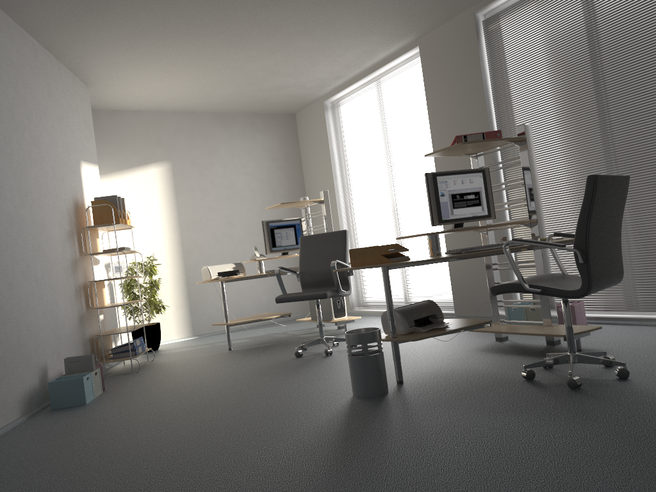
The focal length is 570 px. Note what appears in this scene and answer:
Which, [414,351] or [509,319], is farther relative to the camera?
[509,319]

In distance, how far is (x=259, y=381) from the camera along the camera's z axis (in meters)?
4.06

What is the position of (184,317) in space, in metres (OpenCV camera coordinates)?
(-1.85, 0.92, 7.34)

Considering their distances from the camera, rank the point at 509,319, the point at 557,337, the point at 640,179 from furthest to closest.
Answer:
1. the point at 509,319
2. the point at 640,179
3. the point at 557,337

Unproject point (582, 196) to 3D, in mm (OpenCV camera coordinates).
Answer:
(2098, -404, 4680)

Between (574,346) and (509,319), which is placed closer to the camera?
(574,346)

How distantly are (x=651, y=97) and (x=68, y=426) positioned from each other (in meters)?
4.55

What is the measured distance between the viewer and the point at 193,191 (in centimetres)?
754

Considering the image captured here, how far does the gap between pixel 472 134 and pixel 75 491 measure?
10.4 feet

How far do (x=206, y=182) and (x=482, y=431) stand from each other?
19.5 ft

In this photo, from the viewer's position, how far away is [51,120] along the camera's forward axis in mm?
5013

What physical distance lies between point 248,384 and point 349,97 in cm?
450

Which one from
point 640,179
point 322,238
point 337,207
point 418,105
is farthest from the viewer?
point 337,207

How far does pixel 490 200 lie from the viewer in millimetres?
4093

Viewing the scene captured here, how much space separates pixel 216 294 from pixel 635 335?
5135mm

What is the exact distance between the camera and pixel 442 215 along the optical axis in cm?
394

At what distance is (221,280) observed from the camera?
5.69m

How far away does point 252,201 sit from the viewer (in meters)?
7.97

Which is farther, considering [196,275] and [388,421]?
[196,275]

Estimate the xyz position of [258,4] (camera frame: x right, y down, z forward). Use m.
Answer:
(-0.58, -2.02, 4.75)

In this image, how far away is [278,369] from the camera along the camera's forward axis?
4428mm

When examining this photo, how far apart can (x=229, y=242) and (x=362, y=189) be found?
1962 mm

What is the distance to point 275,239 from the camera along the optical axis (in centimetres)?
632
